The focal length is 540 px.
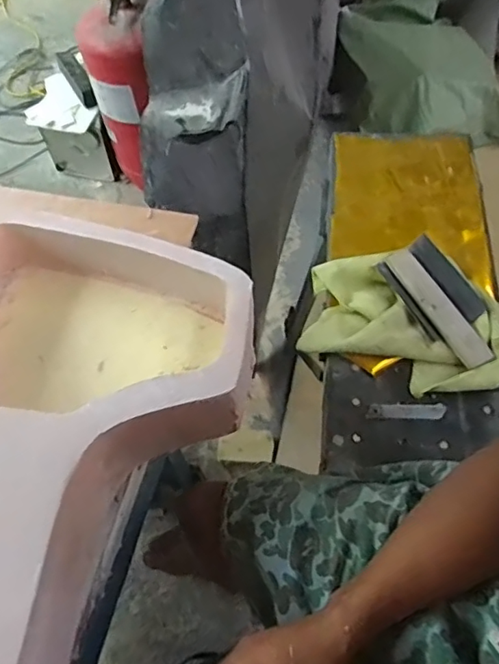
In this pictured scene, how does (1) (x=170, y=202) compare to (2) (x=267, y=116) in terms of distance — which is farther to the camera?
(2) (x=267, y=116)

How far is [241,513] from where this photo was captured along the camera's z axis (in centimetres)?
60.7

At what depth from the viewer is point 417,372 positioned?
0.735 m

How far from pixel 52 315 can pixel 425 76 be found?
1501 mm

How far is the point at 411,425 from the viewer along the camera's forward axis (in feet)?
2.337

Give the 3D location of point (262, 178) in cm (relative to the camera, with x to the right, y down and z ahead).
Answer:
(3.4, -39.7, 138.8)

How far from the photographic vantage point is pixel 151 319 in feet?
2.208

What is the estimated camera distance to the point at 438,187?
0.907 m

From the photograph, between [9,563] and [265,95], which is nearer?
[9,563]

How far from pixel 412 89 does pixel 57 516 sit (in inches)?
66.04

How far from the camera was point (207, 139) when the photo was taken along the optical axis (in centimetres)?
98.8

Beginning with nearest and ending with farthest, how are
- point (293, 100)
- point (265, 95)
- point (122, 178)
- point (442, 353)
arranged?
point (442, 353)
point (265, 95)
point (293, 100)
point (122, 178)

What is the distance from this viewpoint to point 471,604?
1.613ft

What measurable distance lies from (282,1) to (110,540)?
1.284 metres

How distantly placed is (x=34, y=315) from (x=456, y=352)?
0.552 metres

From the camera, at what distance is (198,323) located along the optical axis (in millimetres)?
669

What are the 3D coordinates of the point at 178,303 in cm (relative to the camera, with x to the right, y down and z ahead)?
(-9.0, -3.6, 68.0)

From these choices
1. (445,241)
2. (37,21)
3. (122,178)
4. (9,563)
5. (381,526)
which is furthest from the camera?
(37,21)

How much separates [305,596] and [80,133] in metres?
1.610

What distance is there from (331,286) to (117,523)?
427 mm

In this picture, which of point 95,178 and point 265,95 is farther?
point 95,178

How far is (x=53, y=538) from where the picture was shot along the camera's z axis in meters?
0.477

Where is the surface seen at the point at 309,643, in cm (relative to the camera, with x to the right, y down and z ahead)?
(5.1, 26.6, 47.5)
